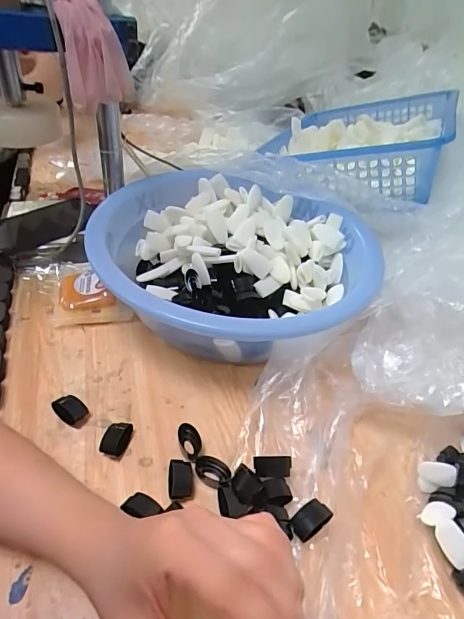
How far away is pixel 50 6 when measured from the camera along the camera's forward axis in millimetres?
403

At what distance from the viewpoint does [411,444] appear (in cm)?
40.6

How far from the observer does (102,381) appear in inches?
17.10

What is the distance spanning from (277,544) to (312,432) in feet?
0.628

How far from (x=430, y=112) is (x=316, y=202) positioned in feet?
1.646

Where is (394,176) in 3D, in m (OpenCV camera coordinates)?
(0.226, -0.185, 0.558)

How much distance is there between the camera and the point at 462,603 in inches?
12.17

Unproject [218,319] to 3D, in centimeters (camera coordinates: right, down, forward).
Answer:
(-1.2, 0.9, 36.3)

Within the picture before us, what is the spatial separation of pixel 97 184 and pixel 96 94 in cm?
37.2

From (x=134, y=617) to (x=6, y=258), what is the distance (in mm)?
484

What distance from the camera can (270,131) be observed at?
39.95 inches

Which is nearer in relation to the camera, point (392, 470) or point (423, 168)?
point (392, 470)

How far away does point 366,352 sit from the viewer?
1.333 ft

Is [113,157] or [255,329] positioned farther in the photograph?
[113,157]

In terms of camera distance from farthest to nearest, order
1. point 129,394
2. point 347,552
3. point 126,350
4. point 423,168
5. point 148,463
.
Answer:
point 423,168, point 126,350, point 129,394, point 148,463, point 347,552

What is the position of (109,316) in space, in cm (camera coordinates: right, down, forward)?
(-15.1, 0.8, 49.4)

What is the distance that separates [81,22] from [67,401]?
388 millimetres

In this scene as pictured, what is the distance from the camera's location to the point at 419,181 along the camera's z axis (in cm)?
56.2

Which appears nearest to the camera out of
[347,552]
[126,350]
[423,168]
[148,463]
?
[347,552]

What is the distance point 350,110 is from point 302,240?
573mm

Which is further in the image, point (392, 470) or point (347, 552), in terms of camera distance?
point (392, 470)

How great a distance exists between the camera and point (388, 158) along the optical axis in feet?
1.787

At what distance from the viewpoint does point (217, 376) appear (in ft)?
1.491
